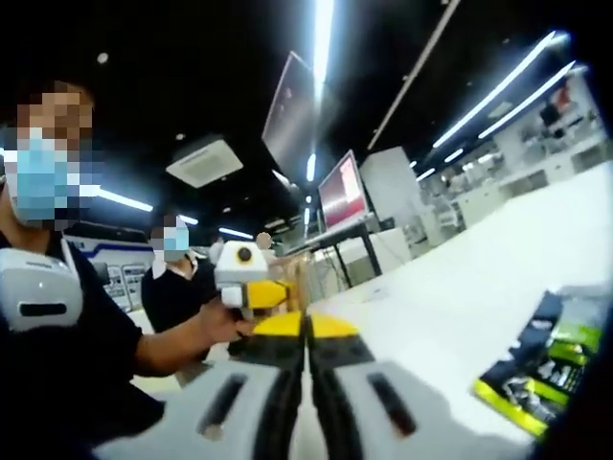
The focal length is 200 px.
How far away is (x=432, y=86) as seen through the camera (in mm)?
2366

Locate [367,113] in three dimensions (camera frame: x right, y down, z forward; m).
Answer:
(1.100, -2.020, 3.075)

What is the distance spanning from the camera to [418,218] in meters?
3.562

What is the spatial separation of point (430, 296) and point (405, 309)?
0.162 ft

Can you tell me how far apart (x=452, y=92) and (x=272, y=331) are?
4.544m

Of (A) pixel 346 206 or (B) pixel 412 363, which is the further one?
(A) pixel 346 206

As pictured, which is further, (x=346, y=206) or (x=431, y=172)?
(x=431, y=172)

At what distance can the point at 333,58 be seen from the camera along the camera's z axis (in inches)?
69.01

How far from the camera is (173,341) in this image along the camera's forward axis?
0.900 feet

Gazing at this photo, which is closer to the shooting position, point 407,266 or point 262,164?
point 407,266

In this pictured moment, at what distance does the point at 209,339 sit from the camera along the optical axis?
10.93 inches

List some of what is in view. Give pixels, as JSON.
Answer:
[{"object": "green-black packet", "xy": [546, 369]}]

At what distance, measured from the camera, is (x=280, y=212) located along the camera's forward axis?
5633 millimetres

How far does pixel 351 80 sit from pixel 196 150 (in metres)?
2.318

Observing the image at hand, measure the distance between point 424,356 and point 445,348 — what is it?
0.024 m

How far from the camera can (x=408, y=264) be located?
1.776 feet

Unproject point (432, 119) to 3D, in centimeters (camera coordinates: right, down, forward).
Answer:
(289.6, -245.5, 345.1)

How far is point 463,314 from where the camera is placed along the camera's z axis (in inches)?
6.93
